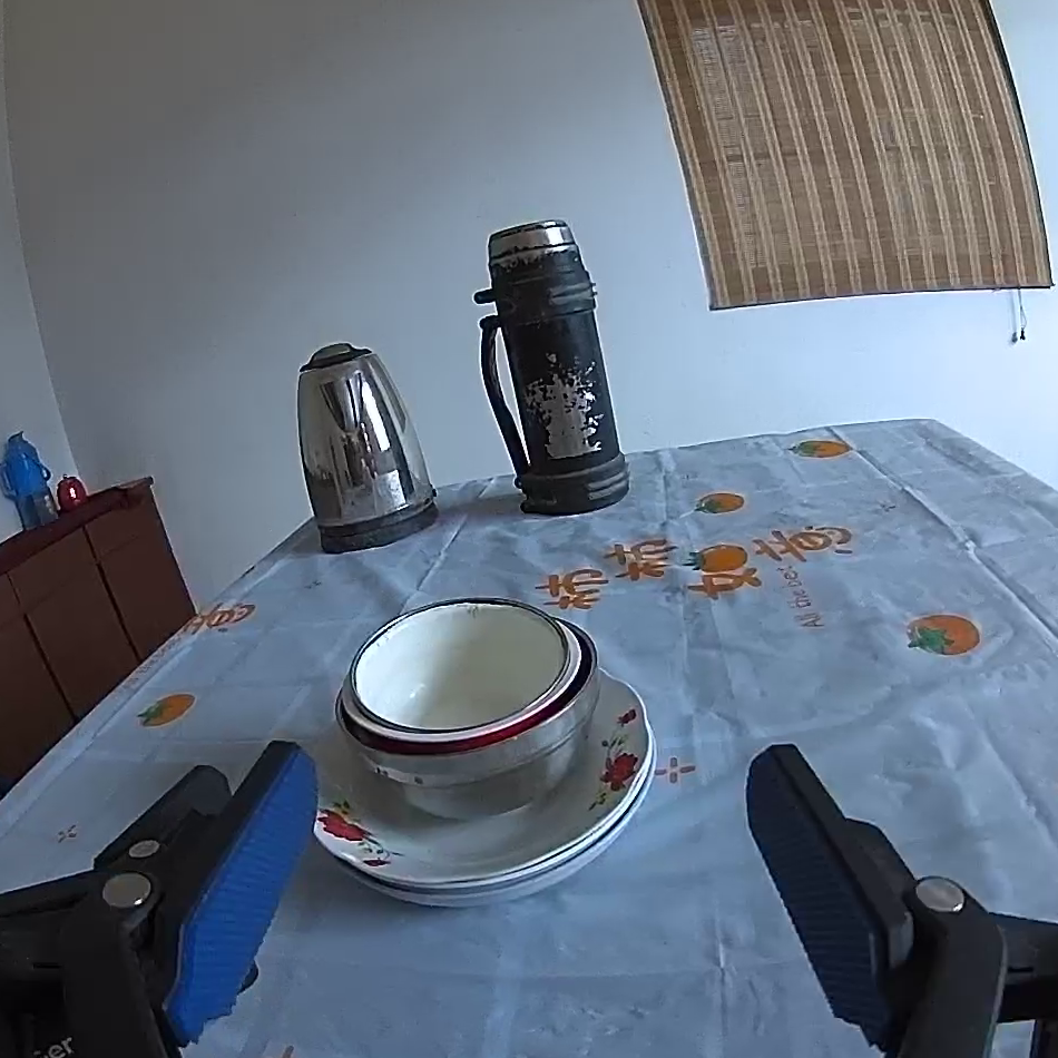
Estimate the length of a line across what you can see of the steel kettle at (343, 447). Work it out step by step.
Actual size ≈ 14.7 cm
Edges: (300, 458), (413, 430)
Size in the image = √((413 - 300)² + (458 - 430)²) = 116 px
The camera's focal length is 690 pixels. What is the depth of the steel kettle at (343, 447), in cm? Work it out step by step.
Distance from the camera = focal length × actual size / size in the image = 690 × 14.7 / 116 = 87.4 cm
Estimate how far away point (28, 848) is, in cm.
35.9
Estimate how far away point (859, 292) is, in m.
1.767
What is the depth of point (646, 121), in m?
1.661
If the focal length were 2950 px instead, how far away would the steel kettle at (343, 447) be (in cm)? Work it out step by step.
Distance from the camera = focal length × actual size / size in the image = 2950 × 14.7 / 116 = 373.8 cm
